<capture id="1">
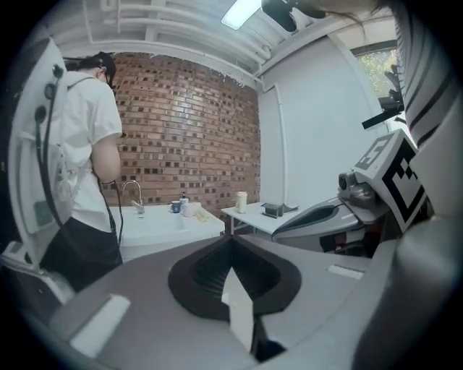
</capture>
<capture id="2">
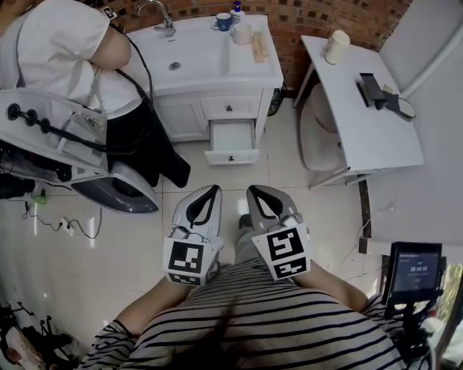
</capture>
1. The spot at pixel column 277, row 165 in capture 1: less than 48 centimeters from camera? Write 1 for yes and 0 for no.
0
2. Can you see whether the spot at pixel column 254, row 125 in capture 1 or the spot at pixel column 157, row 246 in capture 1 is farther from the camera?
The spot at pixel column 254, row 125 in capture 1
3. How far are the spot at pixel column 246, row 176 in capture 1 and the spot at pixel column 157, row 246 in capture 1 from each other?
Approx. 104.4 centimeters
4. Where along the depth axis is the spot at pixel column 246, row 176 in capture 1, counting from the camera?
Approx. 124.2 centimeters
